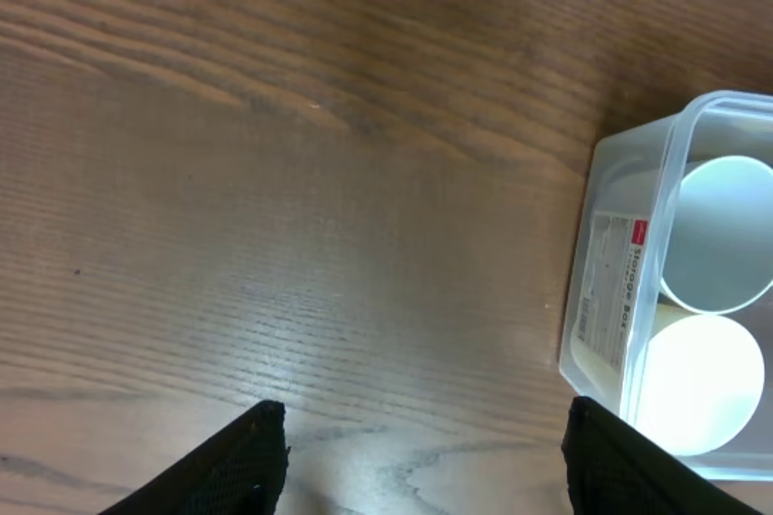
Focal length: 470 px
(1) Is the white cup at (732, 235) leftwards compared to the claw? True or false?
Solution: False
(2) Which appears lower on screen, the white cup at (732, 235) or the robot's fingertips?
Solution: The robot's fingertips
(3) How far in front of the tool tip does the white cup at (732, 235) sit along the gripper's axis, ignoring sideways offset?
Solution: 158 mm
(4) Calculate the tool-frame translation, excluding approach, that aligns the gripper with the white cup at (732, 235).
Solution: Right: 171 mm / down: 26 mm
